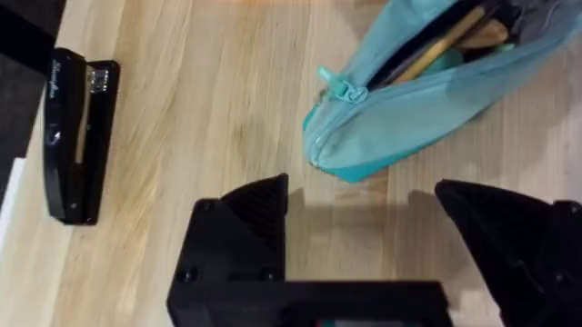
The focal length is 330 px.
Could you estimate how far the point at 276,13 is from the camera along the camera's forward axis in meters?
0.355

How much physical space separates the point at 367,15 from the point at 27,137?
66.29 inches

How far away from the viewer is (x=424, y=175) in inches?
11.53

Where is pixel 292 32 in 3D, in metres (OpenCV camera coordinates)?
(0.004, -0.141, 0.347)

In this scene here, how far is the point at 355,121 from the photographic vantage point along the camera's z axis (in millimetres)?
241

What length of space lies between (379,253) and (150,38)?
34.1 cm

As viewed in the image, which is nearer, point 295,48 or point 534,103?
point 534,103

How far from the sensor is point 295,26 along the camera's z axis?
0.347m

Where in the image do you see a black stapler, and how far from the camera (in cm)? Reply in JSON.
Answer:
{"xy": [77, 136], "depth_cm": 33.8}

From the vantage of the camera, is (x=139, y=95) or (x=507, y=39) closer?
(x=507, y=39)

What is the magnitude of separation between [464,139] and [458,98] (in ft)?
0.241

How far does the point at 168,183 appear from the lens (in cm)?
34.2

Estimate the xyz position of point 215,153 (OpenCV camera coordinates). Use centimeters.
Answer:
(-7.5, -1.3, 33.8)

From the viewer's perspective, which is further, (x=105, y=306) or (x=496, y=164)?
(x=105, y=306)

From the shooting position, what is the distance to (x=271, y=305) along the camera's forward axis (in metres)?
0.095

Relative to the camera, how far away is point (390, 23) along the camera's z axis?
24.0 centimetres

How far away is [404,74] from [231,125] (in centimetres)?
17.2

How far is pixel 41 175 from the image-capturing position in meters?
0.379

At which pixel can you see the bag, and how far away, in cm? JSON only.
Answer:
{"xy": [427, 108], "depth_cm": 24.0}
